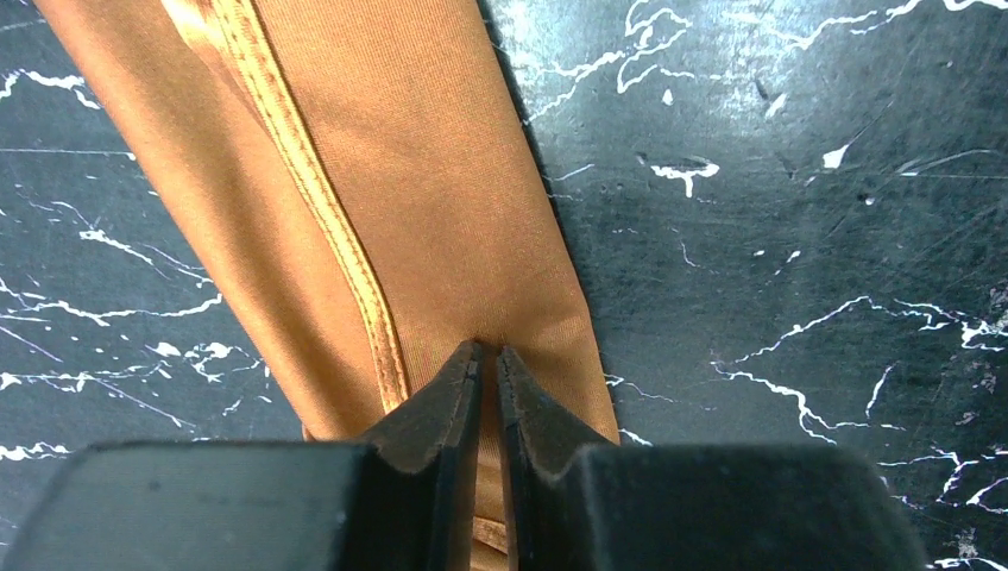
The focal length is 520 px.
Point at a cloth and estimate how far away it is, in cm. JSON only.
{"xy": [313, 115], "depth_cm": 13.7}
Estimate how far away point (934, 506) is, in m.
0.15
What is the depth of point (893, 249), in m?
0.13
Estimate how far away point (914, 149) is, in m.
0.12
